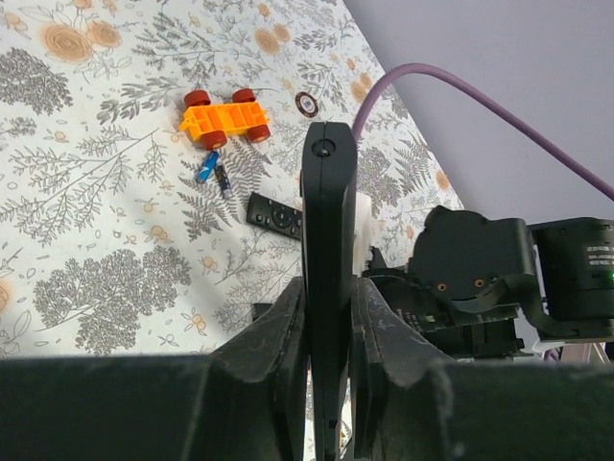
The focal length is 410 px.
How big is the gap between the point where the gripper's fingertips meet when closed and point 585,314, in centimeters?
20.4

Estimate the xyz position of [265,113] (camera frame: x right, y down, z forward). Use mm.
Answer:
(-52, -148, 533)

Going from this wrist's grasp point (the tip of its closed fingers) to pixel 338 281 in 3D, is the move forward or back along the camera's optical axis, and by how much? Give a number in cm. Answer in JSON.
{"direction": "back", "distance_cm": 4.5}

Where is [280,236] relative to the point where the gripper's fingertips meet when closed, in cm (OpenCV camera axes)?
(-4.1, -1.3, 36.3)

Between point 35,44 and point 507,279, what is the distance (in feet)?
1.486

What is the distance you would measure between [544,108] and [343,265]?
2.344 feet

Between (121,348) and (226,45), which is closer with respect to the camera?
(121,348)

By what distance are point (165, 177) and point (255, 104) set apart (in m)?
0.150

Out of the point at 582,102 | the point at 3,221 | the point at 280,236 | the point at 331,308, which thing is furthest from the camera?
the point at 582,102

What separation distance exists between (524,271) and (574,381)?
0.712 ft

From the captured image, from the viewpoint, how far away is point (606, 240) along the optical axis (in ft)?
0.859

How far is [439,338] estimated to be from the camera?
58.6 cm

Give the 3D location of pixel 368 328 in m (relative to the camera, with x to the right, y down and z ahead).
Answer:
(0.014, 0.022, 0.093)

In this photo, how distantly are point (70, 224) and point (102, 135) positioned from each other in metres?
0.095

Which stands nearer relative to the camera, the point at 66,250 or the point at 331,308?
the point at 331,308

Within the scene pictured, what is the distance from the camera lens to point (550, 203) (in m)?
0.736

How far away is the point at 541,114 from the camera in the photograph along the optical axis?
669 millimetres

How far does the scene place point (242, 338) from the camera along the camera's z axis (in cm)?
9.0

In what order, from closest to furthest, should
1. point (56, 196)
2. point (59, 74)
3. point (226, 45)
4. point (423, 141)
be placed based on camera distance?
1. point (56, 196)
2. point (59, 74)
3. point (226, 45)
4. point (423, 141)

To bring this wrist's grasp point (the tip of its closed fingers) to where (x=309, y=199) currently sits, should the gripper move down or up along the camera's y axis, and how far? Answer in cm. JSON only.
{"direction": "up", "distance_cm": 2.7}

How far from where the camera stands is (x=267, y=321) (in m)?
0.100

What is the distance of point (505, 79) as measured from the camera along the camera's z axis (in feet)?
2.218

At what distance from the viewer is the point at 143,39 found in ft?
1.553

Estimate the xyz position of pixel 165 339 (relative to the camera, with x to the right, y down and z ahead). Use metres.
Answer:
(-0.131, 0.102, 0.396)

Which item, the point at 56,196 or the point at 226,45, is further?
the point at 226,45

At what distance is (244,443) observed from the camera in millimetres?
52

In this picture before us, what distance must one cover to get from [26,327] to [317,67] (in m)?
0.511
